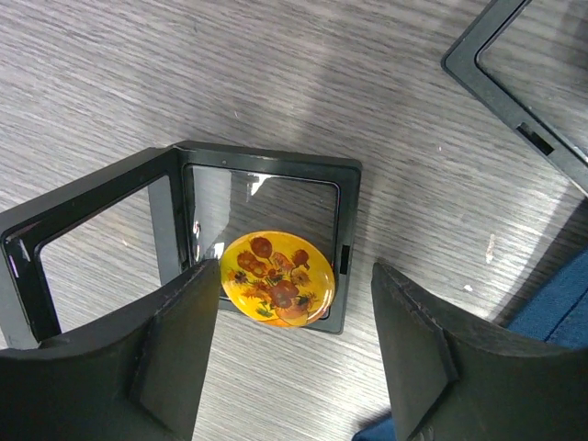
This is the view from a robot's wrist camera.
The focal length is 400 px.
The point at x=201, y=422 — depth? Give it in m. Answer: About 0.219 meters
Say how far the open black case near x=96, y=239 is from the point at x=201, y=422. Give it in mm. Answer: About 116 millimeters
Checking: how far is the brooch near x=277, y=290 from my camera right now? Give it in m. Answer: About 0.146 meters
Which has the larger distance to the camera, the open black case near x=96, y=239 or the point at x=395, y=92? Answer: The open black case near x=96, y=239
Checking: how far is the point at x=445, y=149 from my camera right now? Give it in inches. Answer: About 4.9 inches
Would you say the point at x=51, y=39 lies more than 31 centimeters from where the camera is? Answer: No
